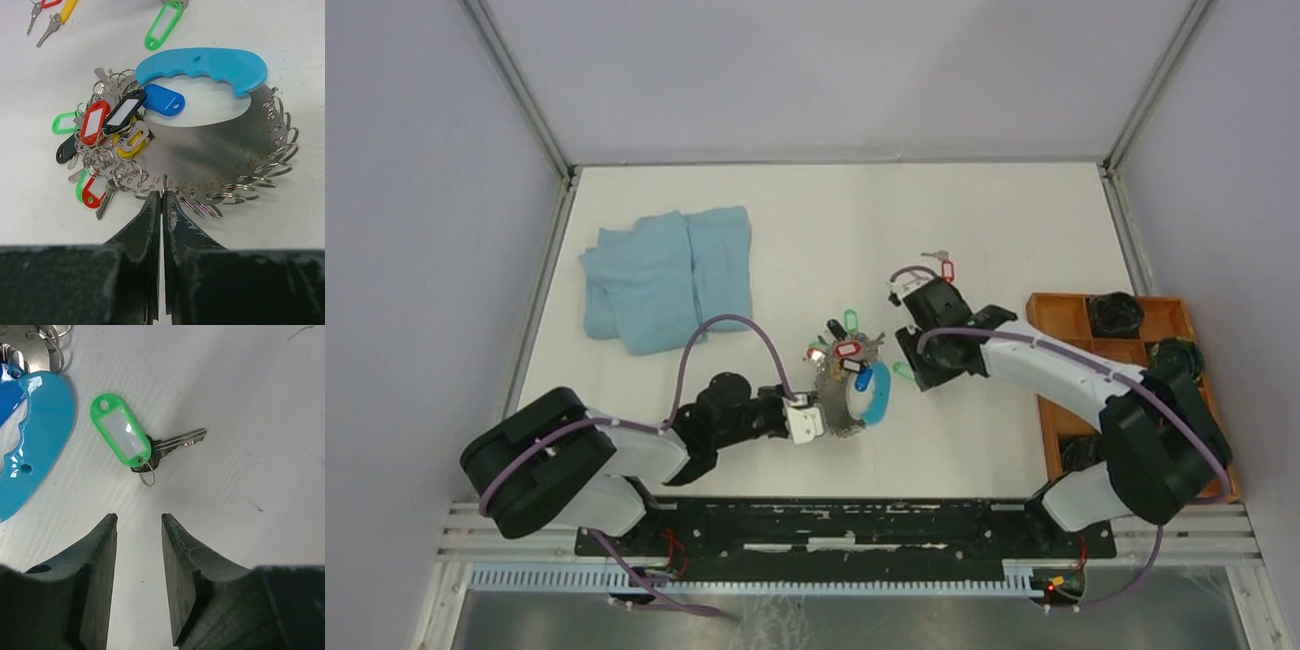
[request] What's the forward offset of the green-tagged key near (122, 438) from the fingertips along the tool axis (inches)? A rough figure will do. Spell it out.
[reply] two inches
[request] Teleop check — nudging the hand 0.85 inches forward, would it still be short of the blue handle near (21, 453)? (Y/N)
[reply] Y
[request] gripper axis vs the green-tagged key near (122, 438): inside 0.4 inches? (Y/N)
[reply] N
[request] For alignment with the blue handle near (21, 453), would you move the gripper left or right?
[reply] left
